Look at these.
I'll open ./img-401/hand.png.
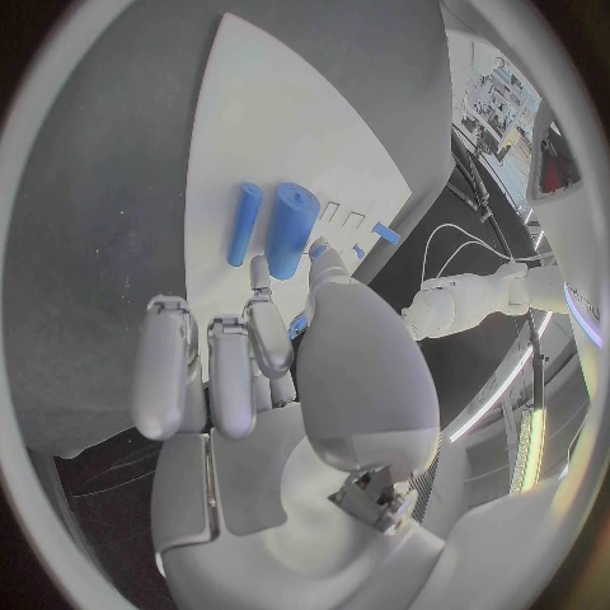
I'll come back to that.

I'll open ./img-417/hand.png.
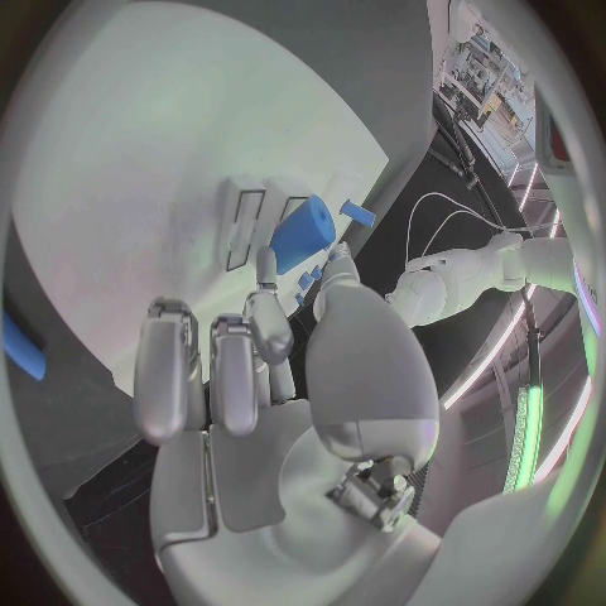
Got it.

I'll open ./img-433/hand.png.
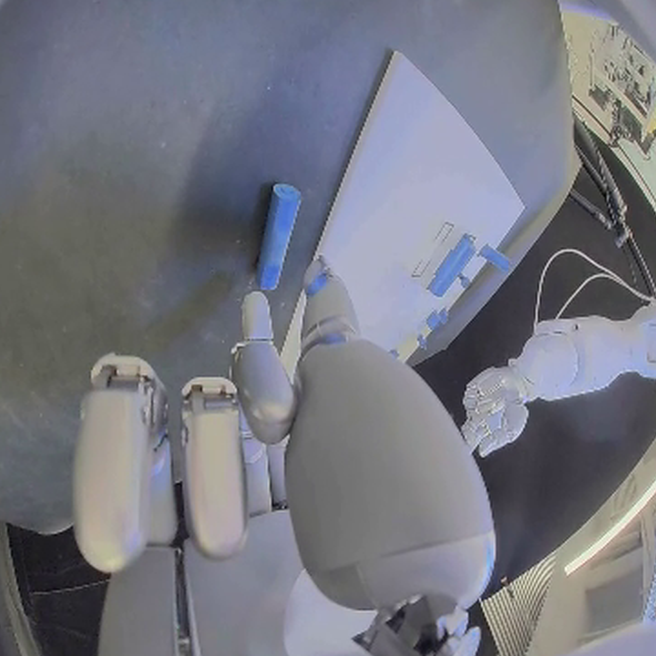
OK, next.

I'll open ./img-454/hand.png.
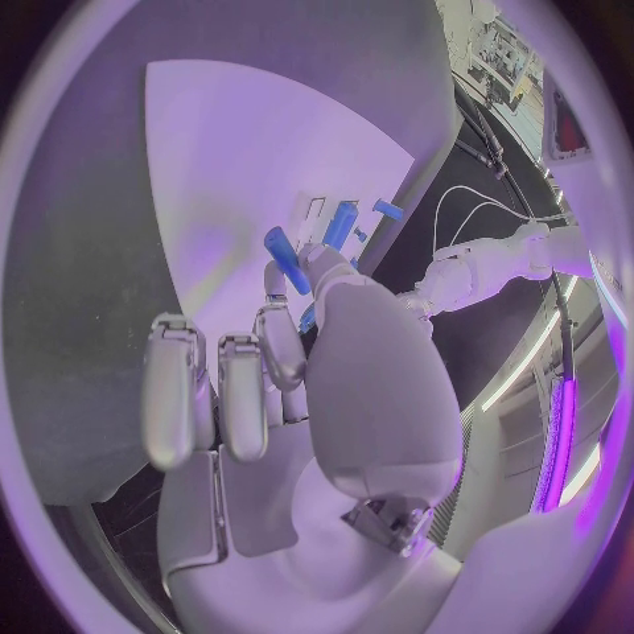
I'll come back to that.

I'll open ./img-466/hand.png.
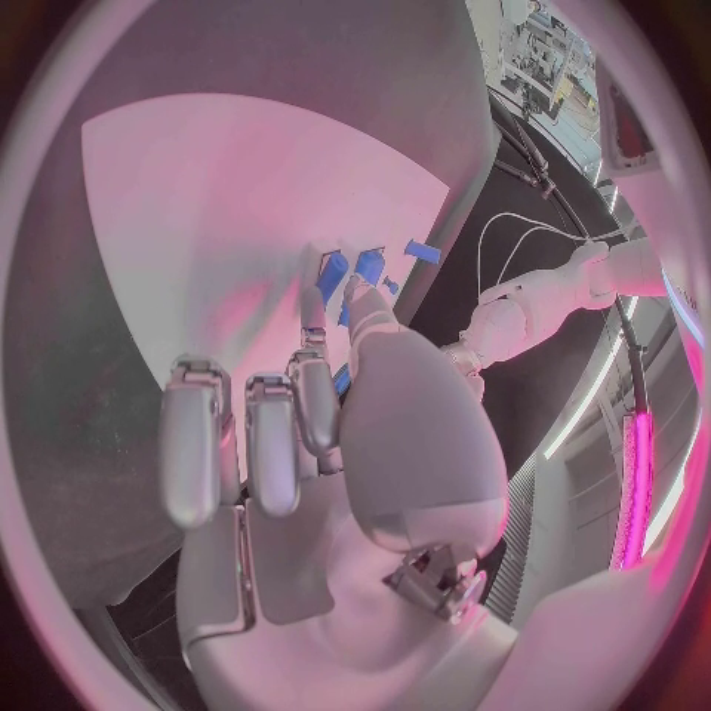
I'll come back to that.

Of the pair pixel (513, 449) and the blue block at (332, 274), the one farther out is pixel (513, 449).
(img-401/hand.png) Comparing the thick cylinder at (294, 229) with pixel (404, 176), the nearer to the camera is the thick cylinder at (294, 229).
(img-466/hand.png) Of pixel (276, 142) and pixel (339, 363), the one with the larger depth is pixel (339, 363).
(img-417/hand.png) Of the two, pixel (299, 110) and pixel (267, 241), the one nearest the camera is pixel (299, 110).
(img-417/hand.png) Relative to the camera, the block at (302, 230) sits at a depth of 11.2 cm.
